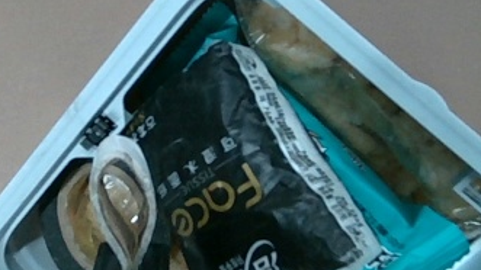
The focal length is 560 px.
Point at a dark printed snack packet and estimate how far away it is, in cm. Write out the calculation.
Pixel: (259, 211)
Endpoints: (173, 229), (310, 141)
Size in pixels = √((310 - 173)² + (229 - 141)²) = 163 px
Real size ≈ 4.9 cm
Depth = focal length × real size / size in pixels = 560 × 4.9 / 163 = 16.8 cm
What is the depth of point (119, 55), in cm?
16.4
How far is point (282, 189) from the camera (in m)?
0.159
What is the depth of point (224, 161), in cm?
16.5
